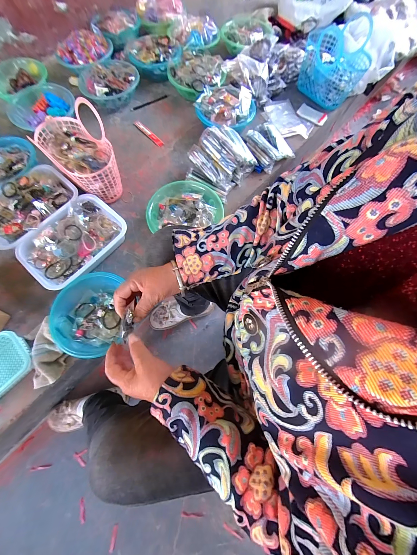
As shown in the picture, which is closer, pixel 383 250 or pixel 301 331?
pixel 301 331

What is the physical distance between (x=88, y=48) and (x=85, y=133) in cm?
61.4

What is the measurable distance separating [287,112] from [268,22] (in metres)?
0.61

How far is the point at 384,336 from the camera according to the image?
11.1cm

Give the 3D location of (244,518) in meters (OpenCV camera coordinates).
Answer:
(0.039, 0.262, 0.239)

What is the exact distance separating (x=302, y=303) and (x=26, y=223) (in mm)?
831

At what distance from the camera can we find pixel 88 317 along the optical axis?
0.64 metres

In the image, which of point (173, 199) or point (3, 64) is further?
point (3, 64)

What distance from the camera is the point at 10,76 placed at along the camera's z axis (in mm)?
997

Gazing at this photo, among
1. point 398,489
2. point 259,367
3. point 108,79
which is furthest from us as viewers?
point 108,79

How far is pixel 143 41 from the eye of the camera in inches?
39.78

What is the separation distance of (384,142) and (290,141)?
871 mm

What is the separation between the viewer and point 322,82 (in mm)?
915

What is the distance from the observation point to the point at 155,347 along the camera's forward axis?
814 millimetres

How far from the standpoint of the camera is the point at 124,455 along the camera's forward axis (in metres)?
0.33

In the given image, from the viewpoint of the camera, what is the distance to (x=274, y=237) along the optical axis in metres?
0.28

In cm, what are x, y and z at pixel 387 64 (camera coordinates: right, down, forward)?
(74.9, -89.5, 92.6)

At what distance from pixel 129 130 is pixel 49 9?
76.8 cm

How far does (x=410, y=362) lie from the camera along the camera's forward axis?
0.342 ft

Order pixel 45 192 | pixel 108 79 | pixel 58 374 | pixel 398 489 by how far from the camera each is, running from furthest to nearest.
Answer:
pixel 108 79 > pixel 45 192 > pixel 58 374 > pixel 398 489

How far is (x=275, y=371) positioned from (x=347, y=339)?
10.0cm

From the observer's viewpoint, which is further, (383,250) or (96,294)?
(96,294)

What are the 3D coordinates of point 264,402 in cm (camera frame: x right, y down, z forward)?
(5.4, 12.1, 21.3)
